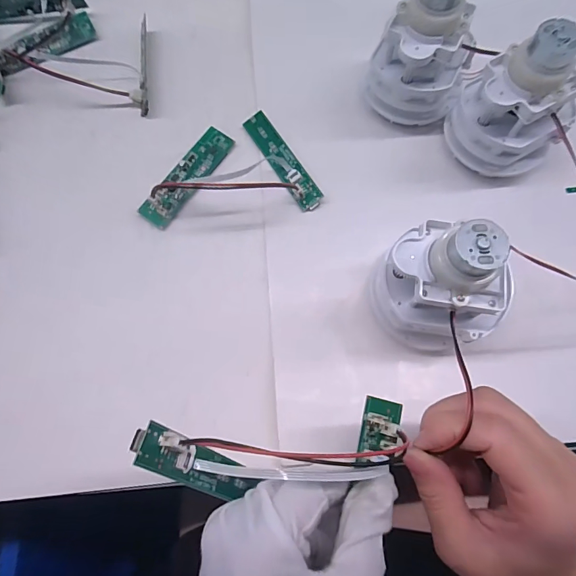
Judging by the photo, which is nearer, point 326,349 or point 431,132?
point 326,349

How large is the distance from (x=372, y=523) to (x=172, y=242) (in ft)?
0.66

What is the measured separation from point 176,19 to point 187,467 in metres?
0.33

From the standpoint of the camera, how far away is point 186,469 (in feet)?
0.56

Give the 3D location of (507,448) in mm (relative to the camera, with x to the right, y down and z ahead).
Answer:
(85, 62, 154)

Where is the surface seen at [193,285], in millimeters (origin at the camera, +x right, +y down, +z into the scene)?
(-62, -2, 262)

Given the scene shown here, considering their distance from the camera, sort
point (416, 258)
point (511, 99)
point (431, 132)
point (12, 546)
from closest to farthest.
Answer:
point (416, 258) < point (511, 99) < point (431, 132) < point (12, 546)

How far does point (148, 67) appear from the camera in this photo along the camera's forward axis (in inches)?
11.95

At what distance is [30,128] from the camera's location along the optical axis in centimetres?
29.5

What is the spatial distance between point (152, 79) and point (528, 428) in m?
0.33

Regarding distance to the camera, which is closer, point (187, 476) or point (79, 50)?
point (187, 476)

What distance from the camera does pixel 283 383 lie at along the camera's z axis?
9.15 inches

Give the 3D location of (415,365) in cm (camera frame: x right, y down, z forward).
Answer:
(7.7, 4.7, 24.1)

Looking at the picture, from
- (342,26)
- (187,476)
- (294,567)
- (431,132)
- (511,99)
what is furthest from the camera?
(342,26)

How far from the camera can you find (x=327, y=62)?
0.31 metres

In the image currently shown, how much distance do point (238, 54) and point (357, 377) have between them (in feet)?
0.85

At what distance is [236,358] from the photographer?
0.809 ft

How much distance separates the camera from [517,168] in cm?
26.6

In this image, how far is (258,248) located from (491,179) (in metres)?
0.17

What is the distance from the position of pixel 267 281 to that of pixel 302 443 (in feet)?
0.33

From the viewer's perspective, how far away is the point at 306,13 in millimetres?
321

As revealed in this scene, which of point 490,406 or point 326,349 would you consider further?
point 326,349

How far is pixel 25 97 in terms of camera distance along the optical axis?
30.8cm
